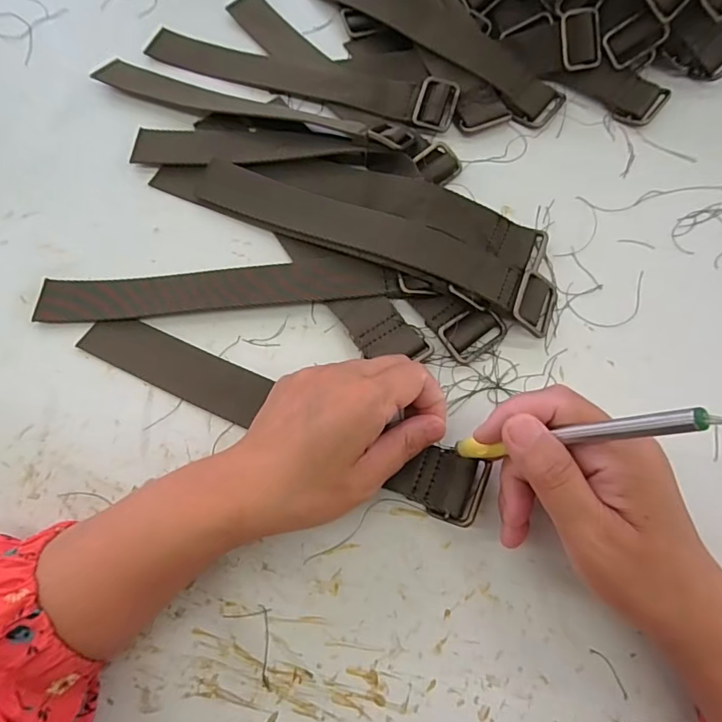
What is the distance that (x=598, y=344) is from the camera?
32.1 centimetres

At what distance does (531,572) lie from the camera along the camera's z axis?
0.27m

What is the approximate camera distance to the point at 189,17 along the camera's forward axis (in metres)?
0.44

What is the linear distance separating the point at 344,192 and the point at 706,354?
0.878ft

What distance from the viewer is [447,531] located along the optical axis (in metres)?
0.28

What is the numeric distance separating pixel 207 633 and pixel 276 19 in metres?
0.48

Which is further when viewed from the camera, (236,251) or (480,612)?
(236,251)

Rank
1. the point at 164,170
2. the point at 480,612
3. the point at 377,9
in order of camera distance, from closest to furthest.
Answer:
the point at 480,612 < the point at 164,170 < the point at 377,9

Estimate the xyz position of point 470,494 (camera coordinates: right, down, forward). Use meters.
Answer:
(0.062, 0.076, 0.276)

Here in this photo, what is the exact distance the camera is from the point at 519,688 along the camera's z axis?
251 millimetres

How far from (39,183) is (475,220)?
1.090 feet

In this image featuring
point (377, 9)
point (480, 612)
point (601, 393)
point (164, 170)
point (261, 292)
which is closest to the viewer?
point (480, 612)

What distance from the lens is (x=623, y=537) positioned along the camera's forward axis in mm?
203

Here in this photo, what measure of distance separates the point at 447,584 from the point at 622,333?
7.78 inches

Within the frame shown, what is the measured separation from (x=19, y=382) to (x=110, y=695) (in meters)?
0.19

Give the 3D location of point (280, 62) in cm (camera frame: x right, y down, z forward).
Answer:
(-6.9, -25.6, 41.6)

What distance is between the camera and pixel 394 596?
0.27 meters

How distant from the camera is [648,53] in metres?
0.38

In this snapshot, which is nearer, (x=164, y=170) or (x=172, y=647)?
(x=172, y=647)

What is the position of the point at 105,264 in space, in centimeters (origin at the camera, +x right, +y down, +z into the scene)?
(-18.6, -7.0, 35.3)

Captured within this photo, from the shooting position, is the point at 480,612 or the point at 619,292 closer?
the point at 480,612

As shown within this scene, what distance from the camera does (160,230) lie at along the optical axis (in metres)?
0.36

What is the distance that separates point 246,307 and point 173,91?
0.697ft
